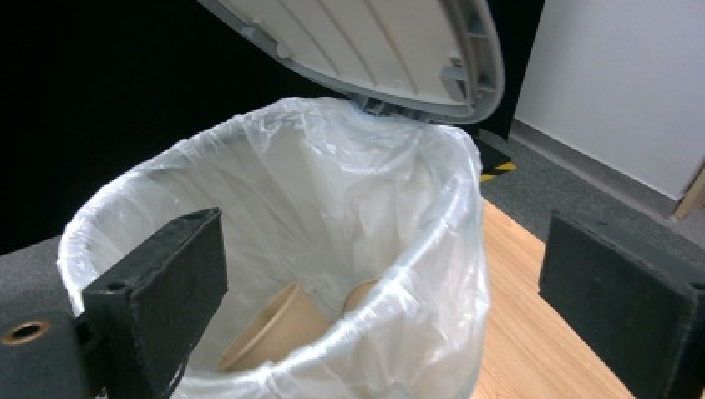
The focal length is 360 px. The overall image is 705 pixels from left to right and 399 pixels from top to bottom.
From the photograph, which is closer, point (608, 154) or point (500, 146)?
point (608, 154)

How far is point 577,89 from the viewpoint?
1.41 metres

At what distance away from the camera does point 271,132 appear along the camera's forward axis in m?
0.28

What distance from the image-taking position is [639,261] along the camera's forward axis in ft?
0.22

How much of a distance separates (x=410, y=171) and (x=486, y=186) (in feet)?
4.54

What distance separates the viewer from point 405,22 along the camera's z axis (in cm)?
15.9

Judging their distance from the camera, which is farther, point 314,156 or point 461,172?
point 314,156

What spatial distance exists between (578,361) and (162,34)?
3.436ft

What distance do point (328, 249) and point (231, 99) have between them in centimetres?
85.2

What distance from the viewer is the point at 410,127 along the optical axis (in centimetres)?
23.6

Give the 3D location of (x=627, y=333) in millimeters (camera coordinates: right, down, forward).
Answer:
(53, 26, 70)

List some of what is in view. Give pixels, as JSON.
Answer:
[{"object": "clear plastic bag", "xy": [333, 201]}]

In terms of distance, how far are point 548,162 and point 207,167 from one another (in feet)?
5.42

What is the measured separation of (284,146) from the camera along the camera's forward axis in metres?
0.29

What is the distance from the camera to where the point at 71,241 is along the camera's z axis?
0.598 feet

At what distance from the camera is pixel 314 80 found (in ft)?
0.89

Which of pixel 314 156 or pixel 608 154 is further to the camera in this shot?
pixel 608 154

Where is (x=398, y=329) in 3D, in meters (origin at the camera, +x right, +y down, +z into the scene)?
(0.019, 0.053, 0.146)
